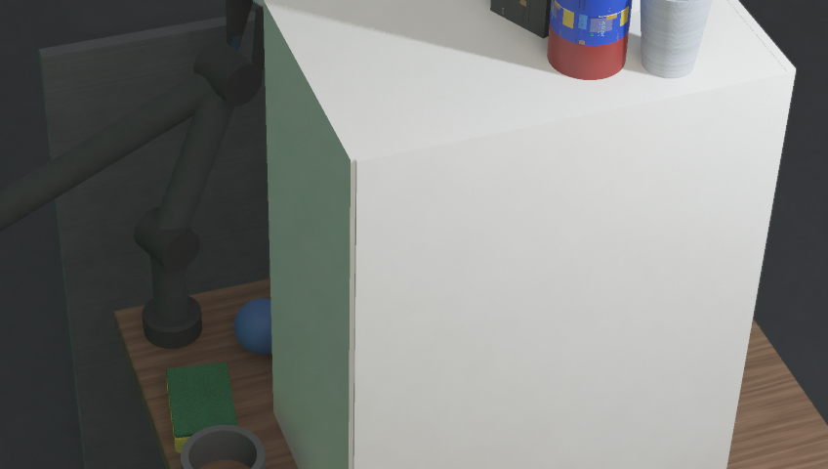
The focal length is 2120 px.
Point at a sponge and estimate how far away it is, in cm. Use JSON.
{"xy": [199, 400], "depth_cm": 244.2}
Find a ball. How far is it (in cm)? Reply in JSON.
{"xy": [255, 326], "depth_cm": 250.3}
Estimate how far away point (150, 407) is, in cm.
247.4
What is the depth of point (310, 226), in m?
2.105
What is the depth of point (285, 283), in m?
2.270
